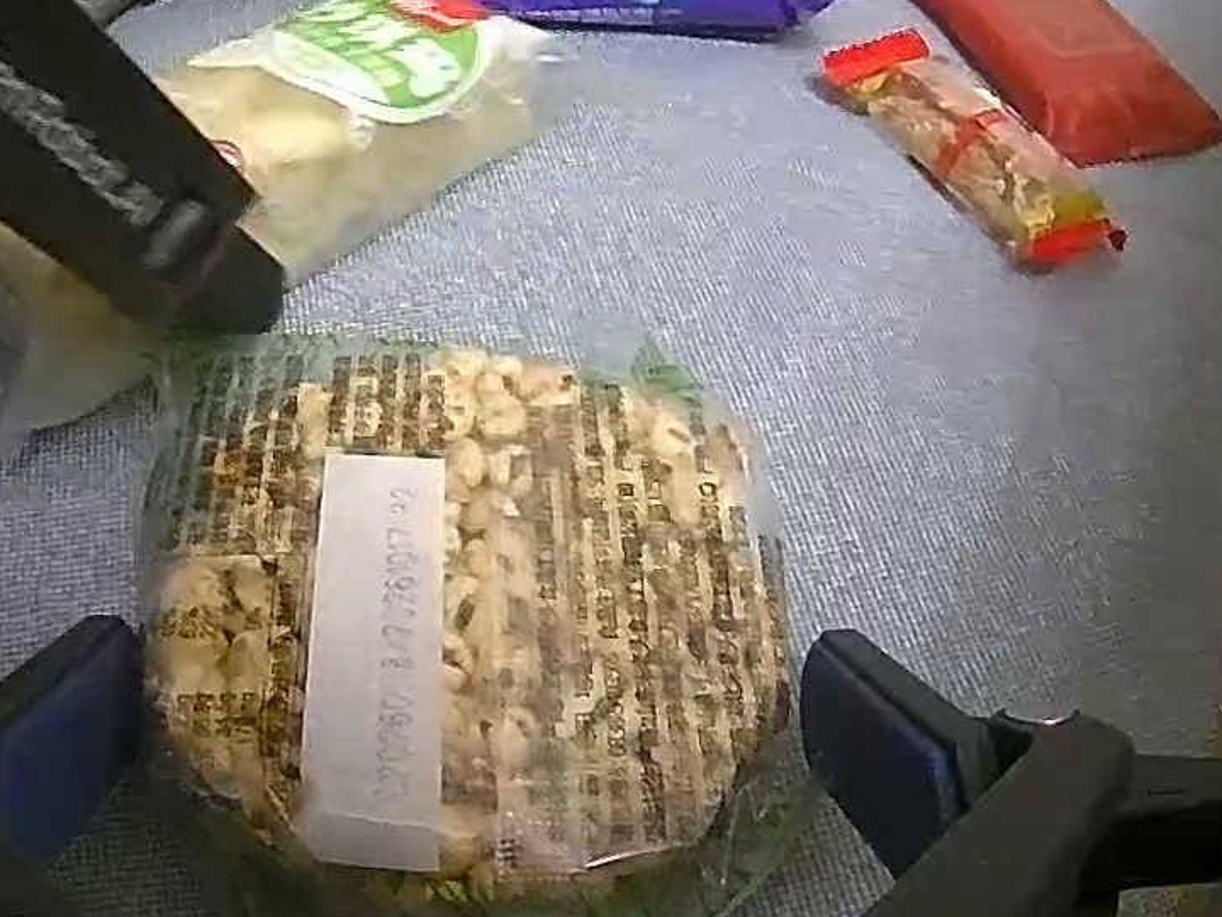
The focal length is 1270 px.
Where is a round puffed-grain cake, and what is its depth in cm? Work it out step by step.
Position in the image: (470, 613)
Endpoints: (146, 638), (788, 638)
Size in pixels = 788 − 146 = 642 px
Physical size ≈ 6.7 cm
Distance from the camera = focal length × physical size ÷ size in pixels = 1270 × 6.7 ÷ 642 = 13.3 cm
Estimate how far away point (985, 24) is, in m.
0.266
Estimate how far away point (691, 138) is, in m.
0.245
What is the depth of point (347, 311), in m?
0.214
